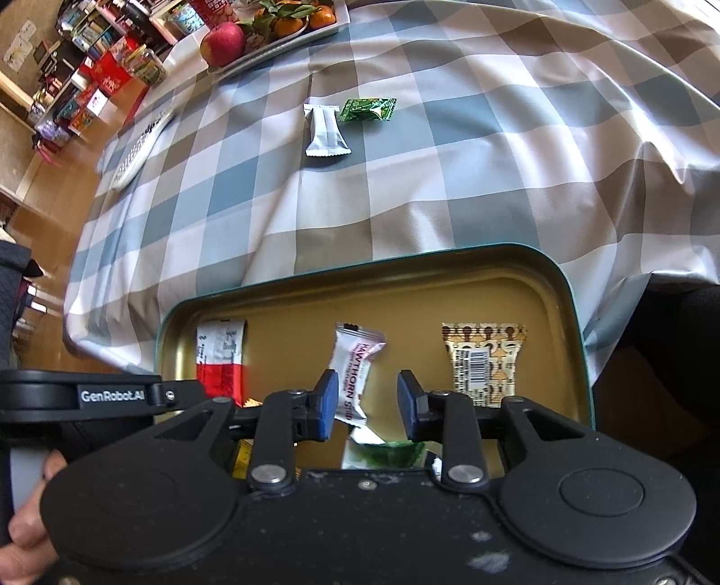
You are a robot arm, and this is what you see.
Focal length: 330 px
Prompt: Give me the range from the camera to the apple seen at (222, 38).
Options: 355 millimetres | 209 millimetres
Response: 355 millimetres

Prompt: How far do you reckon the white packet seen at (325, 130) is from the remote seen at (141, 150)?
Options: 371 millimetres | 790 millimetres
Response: 371 millimetres

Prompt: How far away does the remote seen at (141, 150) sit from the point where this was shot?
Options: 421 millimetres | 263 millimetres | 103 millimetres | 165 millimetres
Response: 421 millimetres

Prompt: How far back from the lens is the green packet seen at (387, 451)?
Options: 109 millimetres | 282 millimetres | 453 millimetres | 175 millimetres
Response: 175 millimetres

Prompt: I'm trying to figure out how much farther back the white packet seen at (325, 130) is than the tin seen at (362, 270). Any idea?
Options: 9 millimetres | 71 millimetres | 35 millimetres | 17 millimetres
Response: 71 millimetres

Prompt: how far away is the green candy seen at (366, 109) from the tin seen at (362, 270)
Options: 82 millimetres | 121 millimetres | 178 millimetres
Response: 178 millimetres

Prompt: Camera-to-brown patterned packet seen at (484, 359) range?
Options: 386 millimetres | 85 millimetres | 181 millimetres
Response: 181 millimetres

